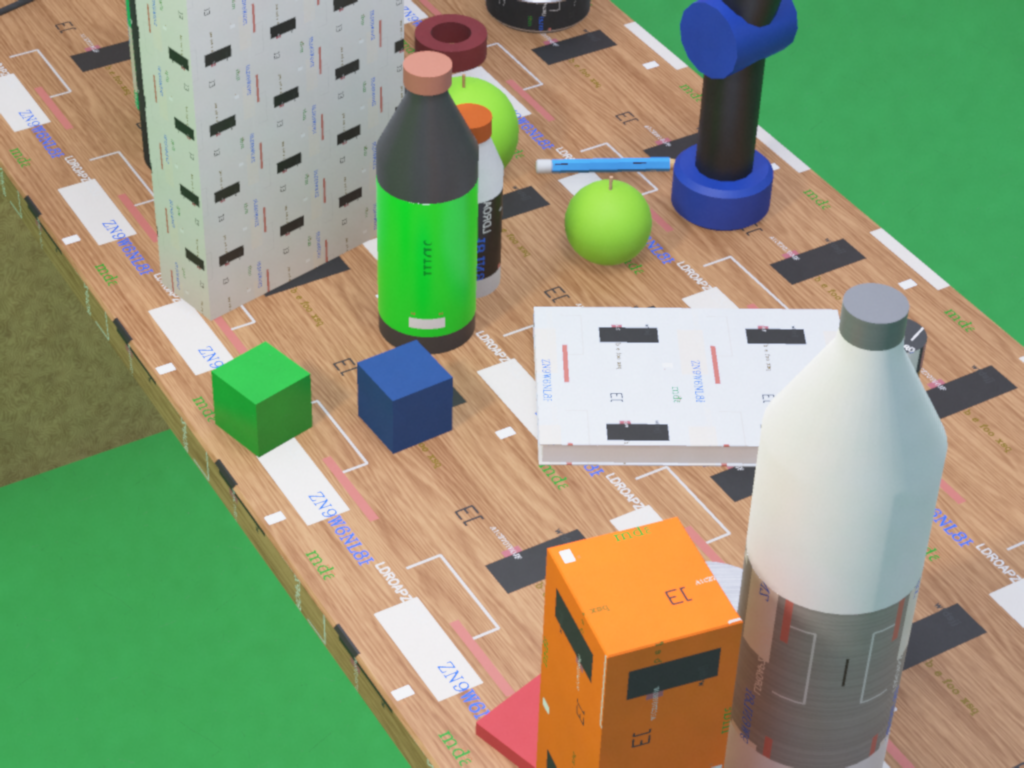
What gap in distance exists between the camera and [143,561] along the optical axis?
237.6 centimetres

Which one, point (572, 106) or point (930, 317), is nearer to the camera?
point (930, 317)

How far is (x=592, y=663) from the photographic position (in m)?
1.024

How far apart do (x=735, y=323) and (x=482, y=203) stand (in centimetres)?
18.5

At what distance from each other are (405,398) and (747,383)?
0.733ft

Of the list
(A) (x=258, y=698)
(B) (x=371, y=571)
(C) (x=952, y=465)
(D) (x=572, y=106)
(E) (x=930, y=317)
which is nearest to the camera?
(B) (x=371, y=571)

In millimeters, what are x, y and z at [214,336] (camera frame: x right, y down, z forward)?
(-197, -31, 1471)

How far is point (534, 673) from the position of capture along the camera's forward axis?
1.248m

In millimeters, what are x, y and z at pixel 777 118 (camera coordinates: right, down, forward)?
(366, -366, 3072)

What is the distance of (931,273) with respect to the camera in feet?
5.072

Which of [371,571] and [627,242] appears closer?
[371,571]

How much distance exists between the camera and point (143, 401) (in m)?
2.496

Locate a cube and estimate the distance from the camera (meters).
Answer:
(262, 399), 1.356 meters

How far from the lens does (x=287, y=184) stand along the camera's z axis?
4.820 ft

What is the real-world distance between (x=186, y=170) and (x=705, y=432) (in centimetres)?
36.9

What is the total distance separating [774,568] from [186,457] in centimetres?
151.1

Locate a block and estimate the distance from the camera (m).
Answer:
[405,396], 1.363 m

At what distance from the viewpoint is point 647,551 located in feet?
3.455

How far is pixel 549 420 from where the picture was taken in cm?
138.9
